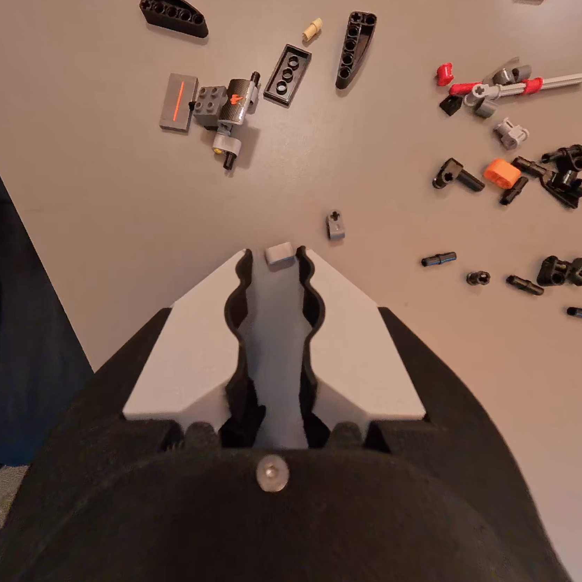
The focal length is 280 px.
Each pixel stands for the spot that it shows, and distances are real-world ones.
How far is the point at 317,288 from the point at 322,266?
16mm

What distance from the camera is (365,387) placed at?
2.80 inches

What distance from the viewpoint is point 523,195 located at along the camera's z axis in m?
0.16

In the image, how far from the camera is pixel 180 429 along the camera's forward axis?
0.06 meters

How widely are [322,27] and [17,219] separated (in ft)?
0.87

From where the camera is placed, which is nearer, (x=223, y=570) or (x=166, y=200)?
(x=223, y=570)

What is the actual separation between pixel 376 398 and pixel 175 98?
0.603ft

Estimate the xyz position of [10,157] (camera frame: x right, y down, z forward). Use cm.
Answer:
(-16.7, -7.9, 15.4)

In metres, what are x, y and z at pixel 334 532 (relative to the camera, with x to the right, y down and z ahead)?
(0.006, 0.037, 0.045)

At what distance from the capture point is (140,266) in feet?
0.51

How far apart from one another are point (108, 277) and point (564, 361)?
0.25 m

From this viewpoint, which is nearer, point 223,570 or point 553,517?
point 223,570

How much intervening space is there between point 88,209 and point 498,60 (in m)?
0.25

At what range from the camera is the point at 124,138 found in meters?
0.16

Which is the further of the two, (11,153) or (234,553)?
(11,153)

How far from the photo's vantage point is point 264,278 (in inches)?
6.13

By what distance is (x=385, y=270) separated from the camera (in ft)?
0.51

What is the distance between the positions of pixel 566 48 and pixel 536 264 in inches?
4.83

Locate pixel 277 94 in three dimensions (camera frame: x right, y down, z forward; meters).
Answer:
(-0.008, -0.114, 0.157)

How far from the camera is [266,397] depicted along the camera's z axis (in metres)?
0.15

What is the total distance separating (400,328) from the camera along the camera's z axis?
89 millimetres
